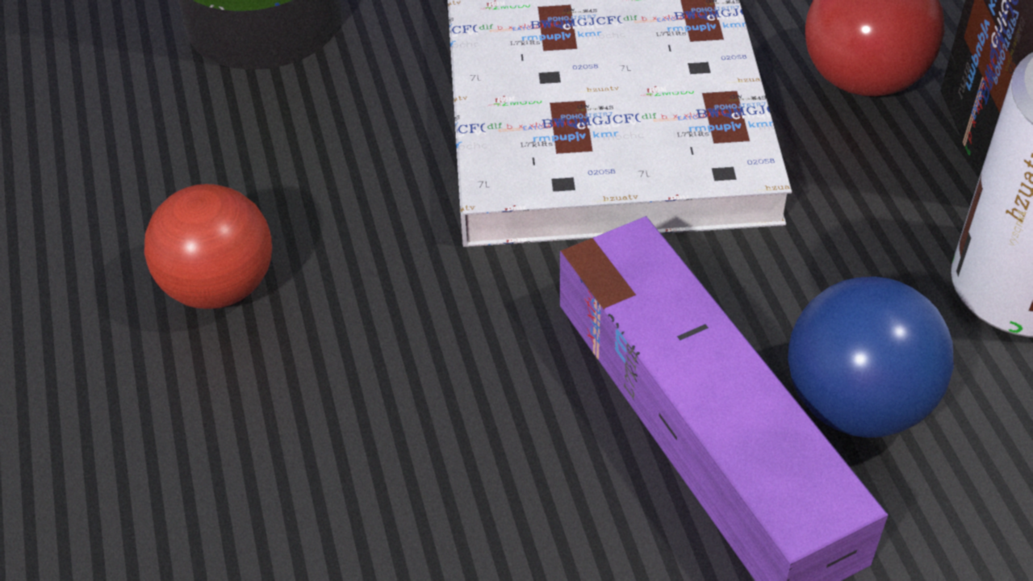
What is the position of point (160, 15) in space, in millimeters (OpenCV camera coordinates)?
(-202, -156, 793)

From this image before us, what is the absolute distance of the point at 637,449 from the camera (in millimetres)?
596

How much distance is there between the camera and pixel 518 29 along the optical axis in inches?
29.21

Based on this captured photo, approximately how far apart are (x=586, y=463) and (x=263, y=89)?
29.2 cm

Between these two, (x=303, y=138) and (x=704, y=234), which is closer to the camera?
(x=704, y=234)

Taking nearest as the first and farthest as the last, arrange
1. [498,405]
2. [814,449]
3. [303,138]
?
[814,449] → [498,405] → [303,138]

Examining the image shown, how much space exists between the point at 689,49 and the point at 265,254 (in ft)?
0.820

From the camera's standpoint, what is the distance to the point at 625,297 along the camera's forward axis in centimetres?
59.8

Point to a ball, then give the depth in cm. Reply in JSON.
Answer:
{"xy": [207, 246], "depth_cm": 61.1}

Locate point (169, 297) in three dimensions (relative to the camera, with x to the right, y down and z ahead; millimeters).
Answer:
(-163, 3, 657)

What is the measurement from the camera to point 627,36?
28.97 inches

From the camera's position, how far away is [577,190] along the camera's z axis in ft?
2.178

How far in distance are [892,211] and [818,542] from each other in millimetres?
221

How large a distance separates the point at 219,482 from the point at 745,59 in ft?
1.121

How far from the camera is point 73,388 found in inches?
24.55

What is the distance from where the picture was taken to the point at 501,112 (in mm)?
700

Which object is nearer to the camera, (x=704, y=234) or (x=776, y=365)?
(x=776, y=365)

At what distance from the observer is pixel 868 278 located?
57.6cm
